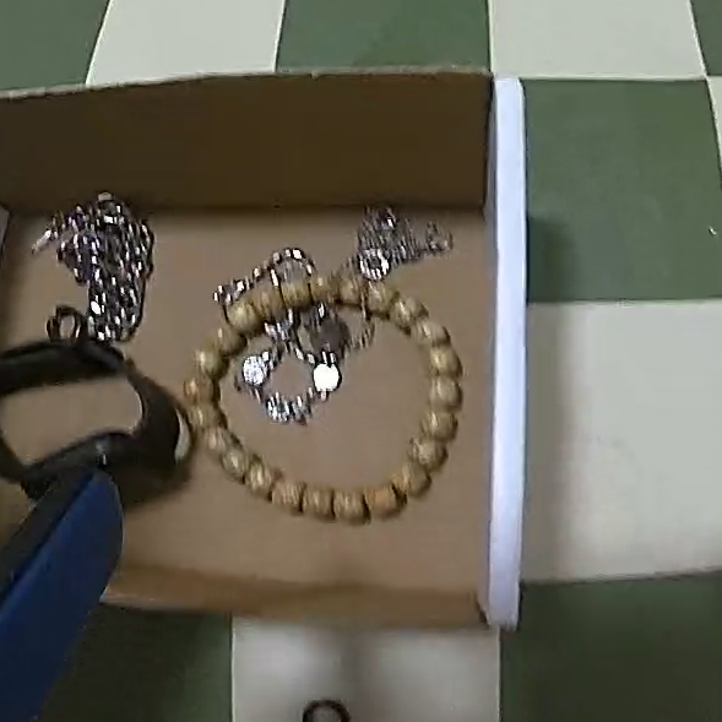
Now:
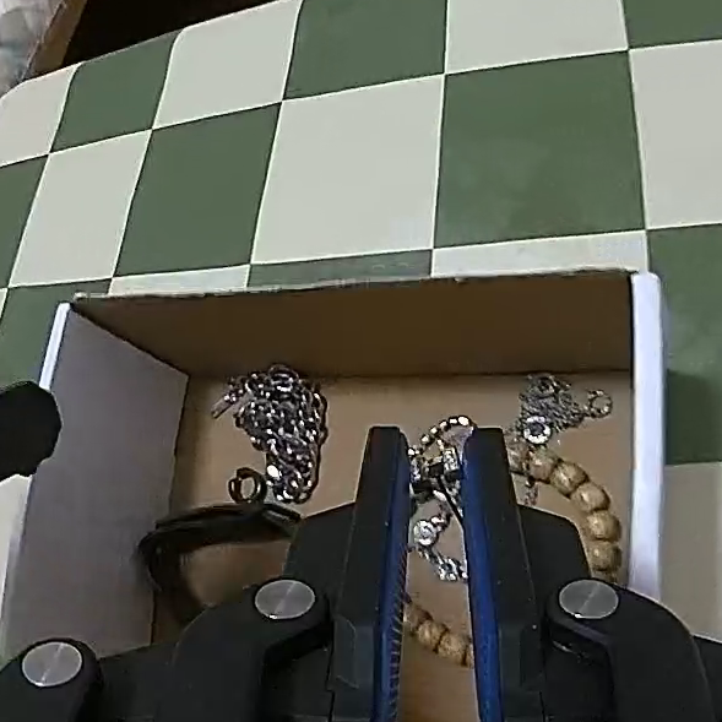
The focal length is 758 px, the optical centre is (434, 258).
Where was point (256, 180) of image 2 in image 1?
[95, 17]
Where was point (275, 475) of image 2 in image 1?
[97, 310]
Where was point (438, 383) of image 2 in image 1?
[272, 217]
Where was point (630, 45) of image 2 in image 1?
out of view
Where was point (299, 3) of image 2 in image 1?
out of view
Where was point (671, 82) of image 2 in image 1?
out of view
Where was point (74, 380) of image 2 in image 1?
out of view
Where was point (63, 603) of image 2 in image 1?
out of view
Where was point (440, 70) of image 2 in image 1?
out of view
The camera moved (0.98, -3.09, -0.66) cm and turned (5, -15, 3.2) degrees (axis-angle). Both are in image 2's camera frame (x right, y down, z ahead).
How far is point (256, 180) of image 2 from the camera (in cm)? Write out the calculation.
In image 1: (95, 17)
Lens distortion: too large to triangulate
Estimated depth ≈ 30.3 cm
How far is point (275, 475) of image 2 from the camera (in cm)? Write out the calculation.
In image 1: (97, 310)
Lens distortion: too large to triangulate
Estimated depth ≈ 24.1 cm
